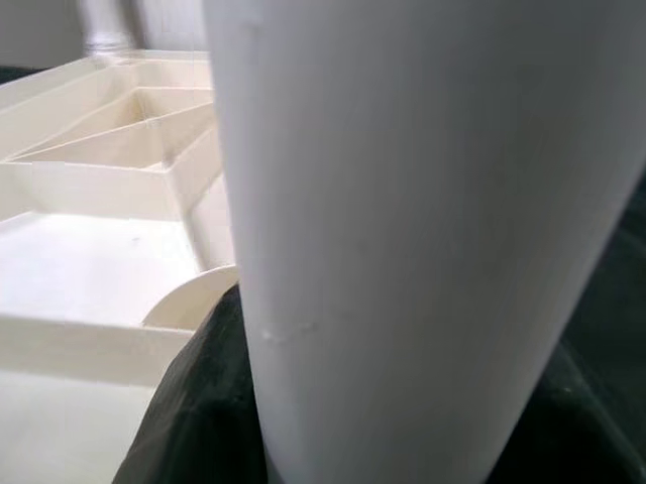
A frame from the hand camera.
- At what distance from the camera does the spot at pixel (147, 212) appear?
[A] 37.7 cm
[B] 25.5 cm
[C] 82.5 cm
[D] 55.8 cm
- B
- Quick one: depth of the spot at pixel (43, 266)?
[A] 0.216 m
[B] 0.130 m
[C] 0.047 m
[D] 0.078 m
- A
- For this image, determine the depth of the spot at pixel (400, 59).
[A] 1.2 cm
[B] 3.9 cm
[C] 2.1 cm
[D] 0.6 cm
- B
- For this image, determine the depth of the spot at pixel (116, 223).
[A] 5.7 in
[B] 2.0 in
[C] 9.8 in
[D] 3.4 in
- C
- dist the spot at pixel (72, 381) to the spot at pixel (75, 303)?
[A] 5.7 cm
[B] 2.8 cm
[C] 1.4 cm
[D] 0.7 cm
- A
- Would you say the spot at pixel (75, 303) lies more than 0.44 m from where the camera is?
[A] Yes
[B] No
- B
